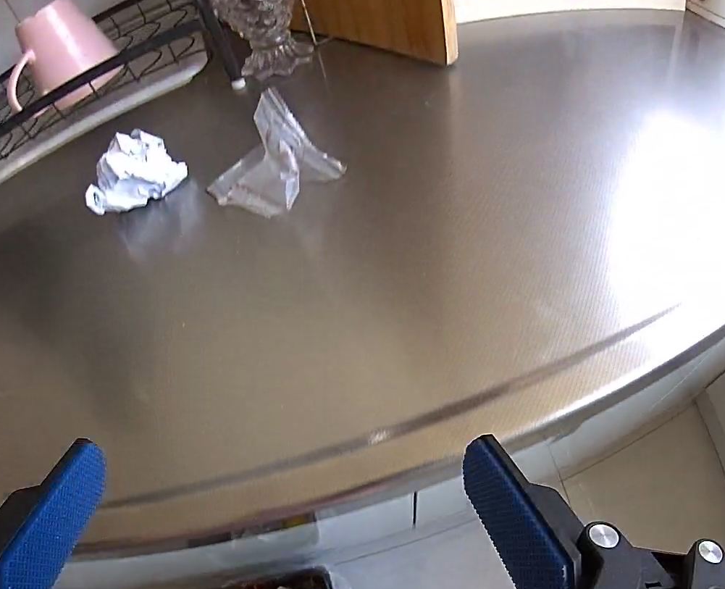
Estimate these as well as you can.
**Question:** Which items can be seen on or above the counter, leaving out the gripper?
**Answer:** Mug, wire rack, glassware, wooden board, crumpled paper, clear plastic wrapper

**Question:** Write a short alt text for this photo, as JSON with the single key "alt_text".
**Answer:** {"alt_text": "A robot gripper over a shiny kitchen counter with litter on it, near a dish rack"}

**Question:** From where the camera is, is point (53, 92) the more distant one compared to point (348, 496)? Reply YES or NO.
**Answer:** YES

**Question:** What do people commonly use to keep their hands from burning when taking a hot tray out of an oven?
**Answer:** Oven mitts

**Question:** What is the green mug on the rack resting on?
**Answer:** The mug is pink; it's on a black wire rack.

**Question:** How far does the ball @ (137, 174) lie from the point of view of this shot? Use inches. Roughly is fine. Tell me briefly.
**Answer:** Estimated at 10 inches.

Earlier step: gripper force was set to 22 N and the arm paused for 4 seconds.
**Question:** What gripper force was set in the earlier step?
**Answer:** 22 N

